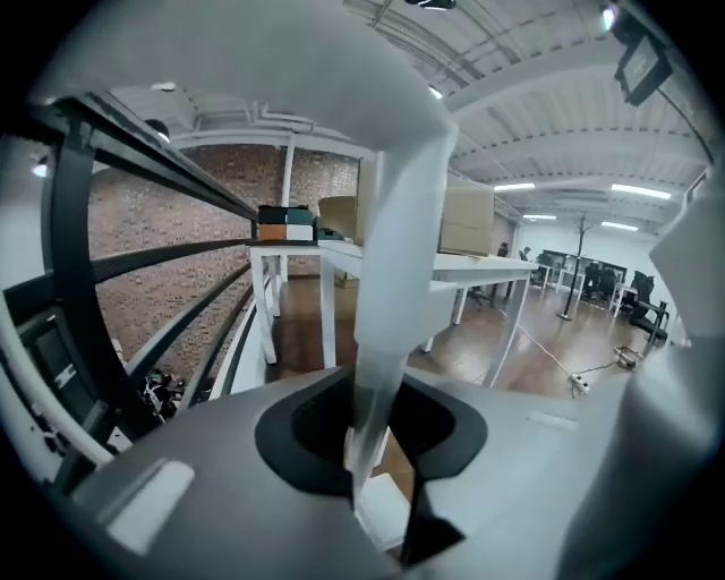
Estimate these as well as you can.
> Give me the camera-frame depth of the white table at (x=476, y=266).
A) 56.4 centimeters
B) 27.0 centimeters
B
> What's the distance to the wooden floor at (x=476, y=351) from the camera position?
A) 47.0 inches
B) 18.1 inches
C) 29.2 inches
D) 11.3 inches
A
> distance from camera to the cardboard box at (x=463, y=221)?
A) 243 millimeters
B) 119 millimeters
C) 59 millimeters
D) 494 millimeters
A
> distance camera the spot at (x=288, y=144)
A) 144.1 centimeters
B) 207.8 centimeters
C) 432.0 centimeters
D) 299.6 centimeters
B
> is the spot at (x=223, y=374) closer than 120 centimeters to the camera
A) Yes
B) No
A
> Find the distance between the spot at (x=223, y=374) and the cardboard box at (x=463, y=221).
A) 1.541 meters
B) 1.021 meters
B
